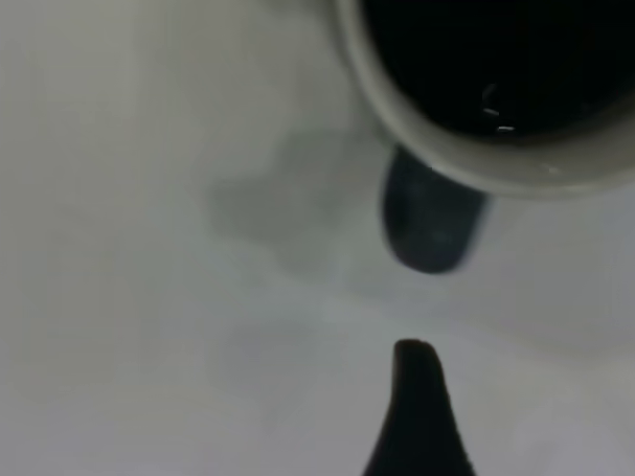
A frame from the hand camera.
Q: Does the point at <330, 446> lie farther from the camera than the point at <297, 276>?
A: yes
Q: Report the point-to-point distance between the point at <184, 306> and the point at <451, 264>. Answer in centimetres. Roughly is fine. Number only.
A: 12
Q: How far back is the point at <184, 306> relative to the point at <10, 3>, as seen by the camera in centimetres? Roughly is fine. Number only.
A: 5
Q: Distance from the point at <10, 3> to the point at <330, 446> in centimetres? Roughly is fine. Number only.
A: 23
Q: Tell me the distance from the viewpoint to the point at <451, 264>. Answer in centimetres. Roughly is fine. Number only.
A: 26
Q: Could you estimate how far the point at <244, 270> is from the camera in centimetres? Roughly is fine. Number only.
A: 27
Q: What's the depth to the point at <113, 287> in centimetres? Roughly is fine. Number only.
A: 27
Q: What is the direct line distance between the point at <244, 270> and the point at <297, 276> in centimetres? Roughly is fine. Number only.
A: 2
